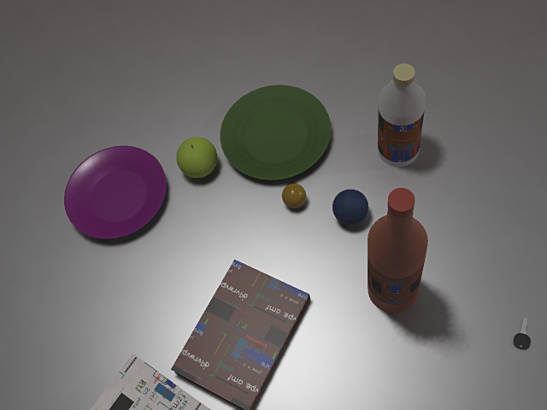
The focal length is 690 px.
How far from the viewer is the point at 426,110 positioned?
1173 mm

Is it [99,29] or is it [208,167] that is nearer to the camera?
[208,167]

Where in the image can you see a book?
(242, 335)

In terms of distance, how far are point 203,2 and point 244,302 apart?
63.4cm

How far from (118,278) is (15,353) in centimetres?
19.3

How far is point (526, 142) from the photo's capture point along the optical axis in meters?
1.12

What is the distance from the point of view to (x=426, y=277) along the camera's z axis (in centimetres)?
104.1

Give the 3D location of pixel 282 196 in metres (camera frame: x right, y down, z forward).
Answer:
(0.014, -0.013, 1.103)

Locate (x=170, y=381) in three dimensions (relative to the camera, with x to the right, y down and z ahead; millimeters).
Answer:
(-148, 253, 984)

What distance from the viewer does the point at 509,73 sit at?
118.6 centimetres

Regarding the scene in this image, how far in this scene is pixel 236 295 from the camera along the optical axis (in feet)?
3.42

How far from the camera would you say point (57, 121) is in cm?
126.0

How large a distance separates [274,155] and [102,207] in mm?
306

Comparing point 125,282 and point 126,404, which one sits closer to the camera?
point 126,404

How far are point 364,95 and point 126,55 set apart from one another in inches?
18.27

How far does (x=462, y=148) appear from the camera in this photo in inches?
44.58

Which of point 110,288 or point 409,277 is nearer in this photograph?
point 409,277

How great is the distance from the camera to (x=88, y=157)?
1.19 metres
